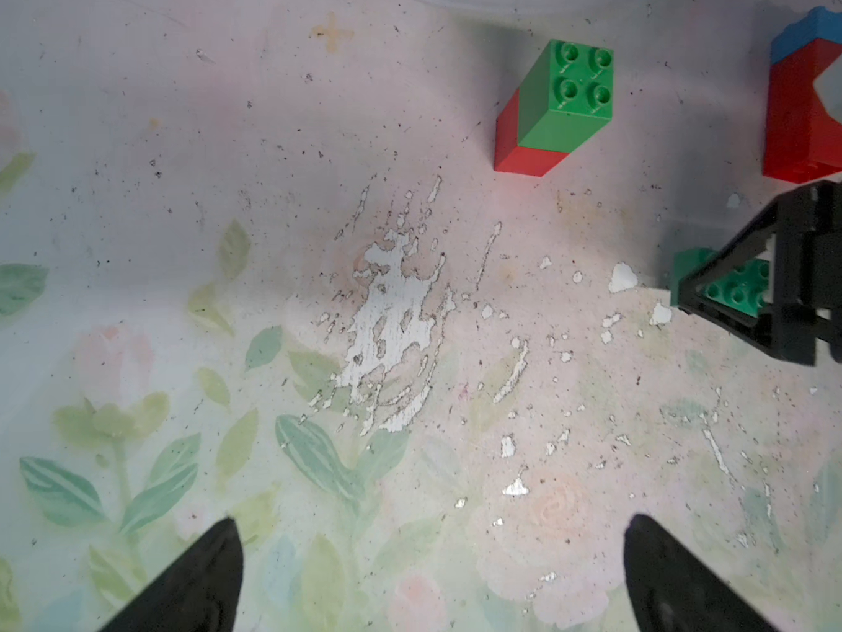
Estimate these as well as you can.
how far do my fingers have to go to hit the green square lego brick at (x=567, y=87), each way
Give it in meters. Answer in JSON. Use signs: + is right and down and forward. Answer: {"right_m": 0.061, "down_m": -0.078, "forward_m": 0.143}
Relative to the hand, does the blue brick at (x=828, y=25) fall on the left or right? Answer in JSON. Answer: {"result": "right"}
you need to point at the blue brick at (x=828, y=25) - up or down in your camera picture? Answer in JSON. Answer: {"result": "up"}
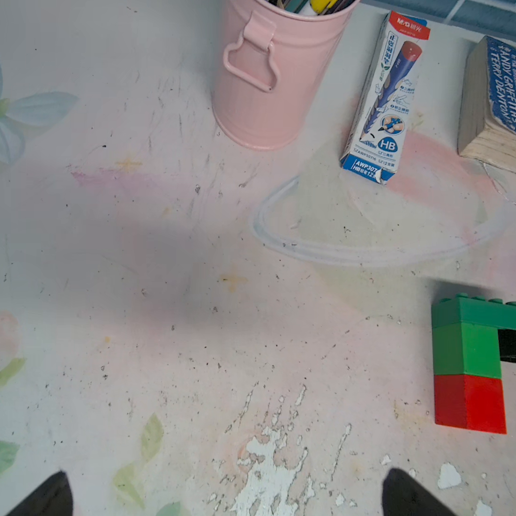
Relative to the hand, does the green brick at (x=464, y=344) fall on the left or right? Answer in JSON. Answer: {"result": "right"}
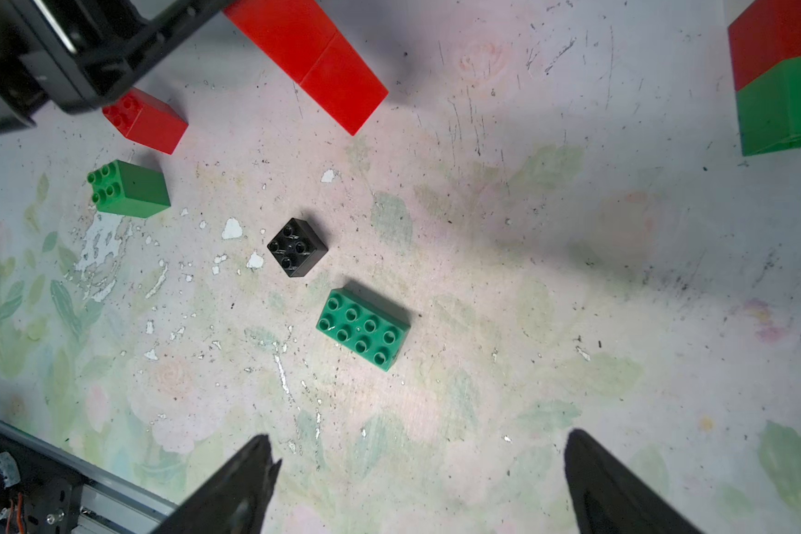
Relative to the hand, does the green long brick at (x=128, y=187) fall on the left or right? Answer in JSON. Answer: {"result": "left"}
